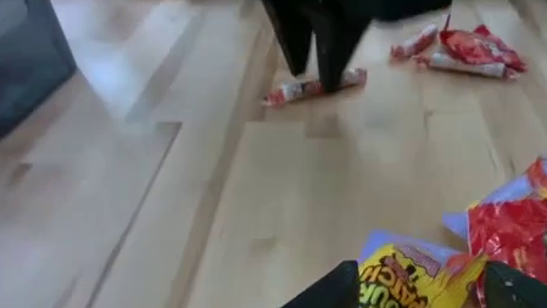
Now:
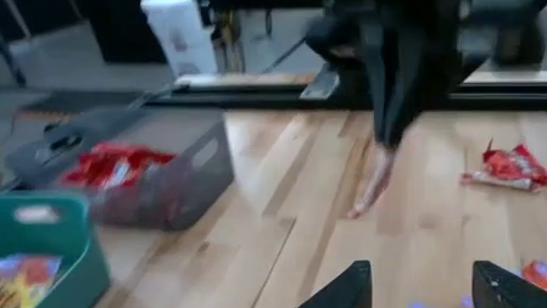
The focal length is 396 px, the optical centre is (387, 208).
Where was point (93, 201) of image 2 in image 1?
out of view
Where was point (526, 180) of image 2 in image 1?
[499, 65]
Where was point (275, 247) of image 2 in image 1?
[149, 165]
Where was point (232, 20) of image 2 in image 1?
out of view
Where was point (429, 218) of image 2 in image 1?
[379, 115]
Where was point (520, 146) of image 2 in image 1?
[482, 27]
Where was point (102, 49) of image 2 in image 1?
out of view
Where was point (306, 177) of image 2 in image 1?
[193, 66]
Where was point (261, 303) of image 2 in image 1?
[127, 252]
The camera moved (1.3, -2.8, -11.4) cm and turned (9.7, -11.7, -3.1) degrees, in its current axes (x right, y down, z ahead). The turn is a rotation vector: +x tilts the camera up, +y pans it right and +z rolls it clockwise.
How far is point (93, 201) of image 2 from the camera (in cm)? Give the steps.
Match in image 1: out of view, so can't triangulate
Depth by eye ≈ 40.7 cm
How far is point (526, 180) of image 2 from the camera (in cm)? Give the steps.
Match in image 1: (499, 65)
Lens distortion: small
Without the rotation = (499, 65) rotated by (-9.7, 11.7, 3.1) degrees = (592, 137)
Parallax in x = 592 - 526 = 66 px
Pixels from centre = 592 - 387 = 205 px
Depth = (focal length * move right - pixels from centre * move ahead) / parallax = (396 * 1.3 - 205 * (-11.4)) / 66 = (514.8 - (-2337)) / 66 = 2851.8 / 66 = 43.2 cm
